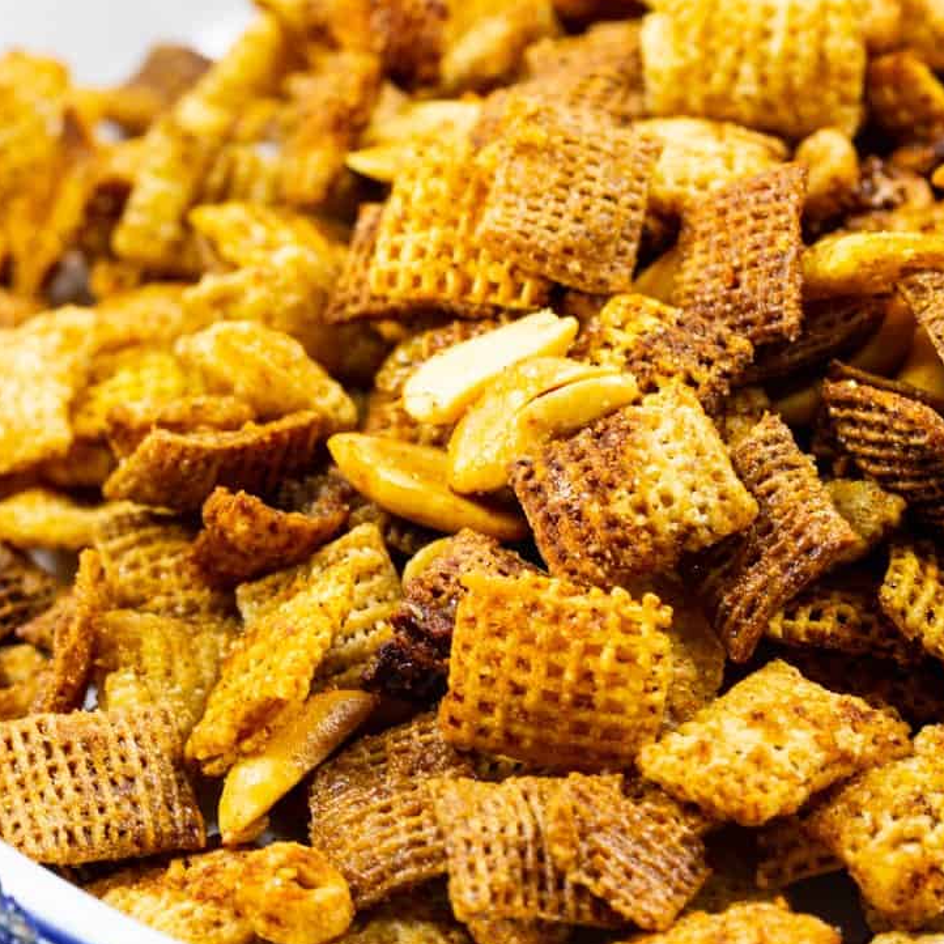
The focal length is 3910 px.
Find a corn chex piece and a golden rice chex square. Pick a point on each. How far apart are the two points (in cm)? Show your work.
Corn chex piece: at (772, 745), depth ~ 33.5 cm
Golden rice chex square: at (632, 492), depth ~ 34.6 cm
Gap across the image ~ 2.4 cm
Depth gap = 34.6 - 33.5 = 1.1 cm
Straight-line distance = sqrt(gap across the image**2 + depth gap**2) = sqrt(2.4**2 + 1.1**2) = 2.6 cm
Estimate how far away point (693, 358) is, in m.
0.360
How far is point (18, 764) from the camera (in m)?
0.350
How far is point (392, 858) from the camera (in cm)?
33.8
